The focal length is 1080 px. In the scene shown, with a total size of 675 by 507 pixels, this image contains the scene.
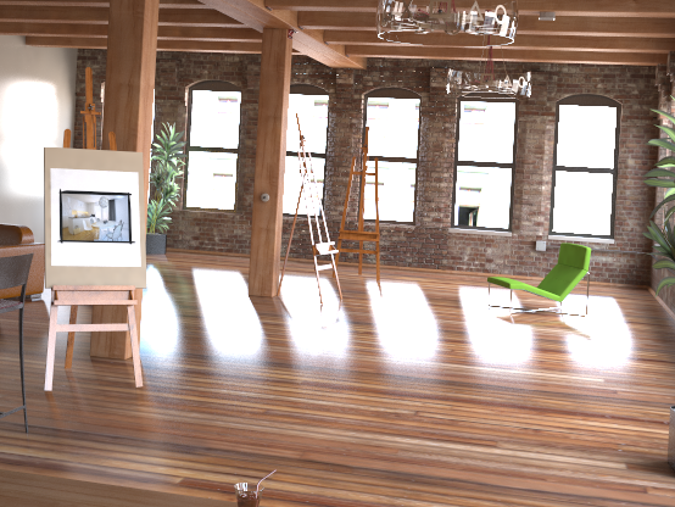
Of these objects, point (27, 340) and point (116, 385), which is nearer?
point (116, 385)

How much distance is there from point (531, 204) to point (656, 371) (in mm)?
7547

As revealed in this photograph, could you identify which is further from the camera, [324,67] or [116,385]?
[324,67]

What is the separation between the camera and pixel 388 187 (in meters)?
17.1

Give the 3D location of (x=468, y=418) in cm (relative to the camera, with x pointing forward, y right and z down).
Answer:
(699, 82, 103)

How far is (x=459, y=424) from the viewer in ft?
22.3

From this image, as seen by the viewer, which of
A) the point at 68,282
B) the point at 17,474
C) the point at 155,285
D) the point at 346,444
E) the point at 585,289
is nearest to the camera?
the point at 17,474

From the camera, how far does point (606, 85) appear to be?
16.2 m

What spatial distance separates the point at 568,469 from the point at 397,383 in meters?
2.18

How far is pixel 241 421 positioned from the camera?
650 centimetres

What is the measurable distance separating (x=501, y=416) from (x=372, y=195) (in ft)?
33.7

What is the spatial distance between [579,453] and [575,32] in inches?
254

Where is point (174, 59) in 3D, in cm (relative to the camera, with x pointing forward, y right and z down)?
(1745, -267, -319)

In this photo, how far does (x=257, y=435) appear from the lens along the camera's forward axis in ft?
20.3

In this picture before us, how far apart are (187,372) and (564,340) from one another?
4.27 metres

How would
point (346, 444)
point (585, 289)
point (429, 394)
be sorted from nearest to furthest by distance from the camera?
point (346, 444) < point (429, 394) < point (585, 289)

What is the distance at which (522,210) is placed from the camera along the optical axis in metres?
16.6

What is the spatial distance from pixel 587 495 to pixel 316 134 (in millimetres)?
12306

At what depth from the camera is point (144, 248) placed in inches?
290

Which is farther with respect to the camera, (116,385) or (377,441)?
(116,385)

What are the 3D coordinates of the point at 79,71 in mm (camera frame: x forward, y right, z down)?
(17787, -4337, -3059)

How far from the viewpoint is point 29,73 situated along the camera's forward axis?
638 inches

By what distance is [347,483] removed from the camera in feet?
17.7
